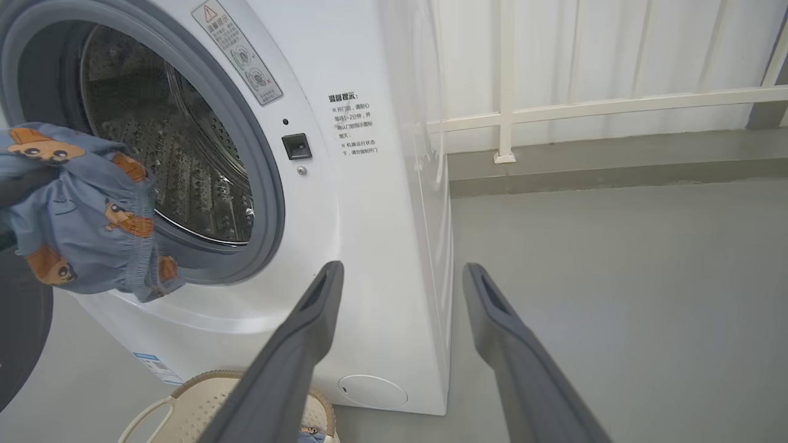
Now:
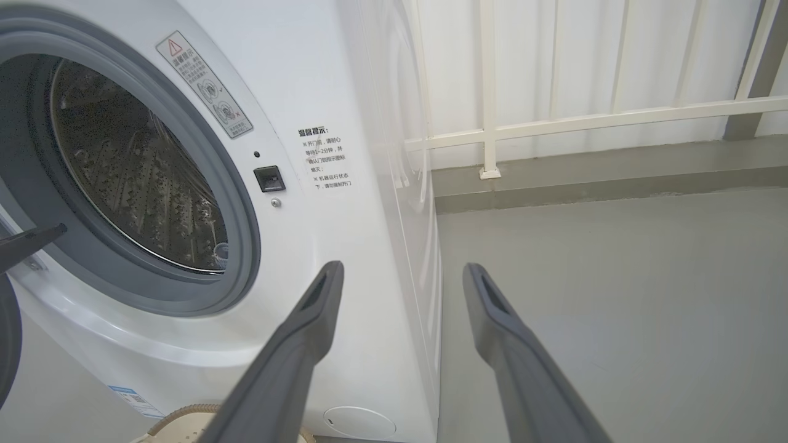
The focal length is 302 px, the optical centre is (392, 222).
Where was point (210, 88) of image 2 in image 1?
[243, 55]
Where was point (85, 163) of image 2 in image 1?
[110, 136]
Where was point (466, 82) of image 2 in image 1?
[483, 63]
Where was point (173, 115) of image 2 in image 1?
[206, 82]
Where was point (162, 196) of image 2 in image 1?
[183, 172]
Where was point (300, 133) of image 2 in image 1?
[330, 98]
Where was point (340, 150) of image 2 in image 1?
[368, 116]
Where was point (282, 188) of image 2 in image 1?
[308, 156]
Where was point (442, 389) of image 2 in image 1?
[452, 365]
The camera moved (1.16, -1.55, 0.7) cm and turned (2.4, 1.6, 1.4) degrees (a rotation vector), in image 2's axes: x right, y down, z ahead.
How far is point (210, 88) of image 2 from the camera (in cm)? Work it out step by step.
Match in image 1: (243, 55)
Lens distortion: small
With the camera's turn undone = (243, 55) rotated by (-2.4, -1.6, -1.4) degrees = (232, 73)
Parallax in x = 232 - 210 = 22 px
Pixels from centre = 232 - 392 = -160 px
Depth = (focal length * move right - pixels from centre * move ahead) / parallax = (302 * 1.16 - (-160) * 0.7) / 22 = (350.32 - (-112)) / 22 = 462.32 / 22 = 21.0 cm
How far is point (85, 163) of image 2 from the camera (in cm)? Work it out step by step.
Match in image 1: (110, 136)
Lens distortion: too large to triangulate
Depth ~ 39.9 cm
